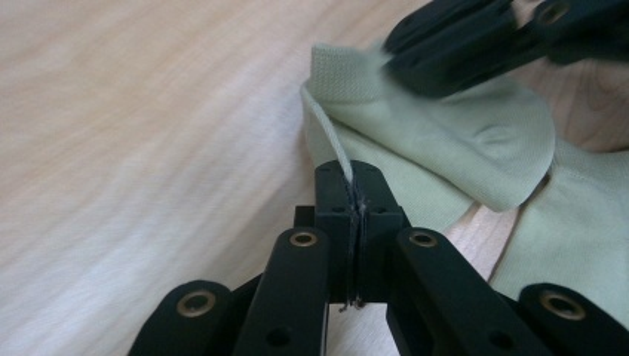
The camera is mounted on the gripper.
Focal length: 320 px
[INFO] range to pixel x=163, y=235 (centimeters): 11.1
[INFO] range to pixel x=2, y=238 (centimeters): 10.5
[INFO] range to pixel x=267, y=239 (centimeters): 11.5
[INFO] range to pixel x=220, y=58 (centimeters): 14.1
[INFO] range to pixel x=528, y=258 (centimeters): 12.2
[INFO] range to pixel x=157, y=261 (centimeters): 10.8
[INFO] pixel x=30, y=220 depth value (centimeters): 10.8
[INFO] distance pixel x=2, y=238 to pixel x=163, y=235 (centimeters): 5.0
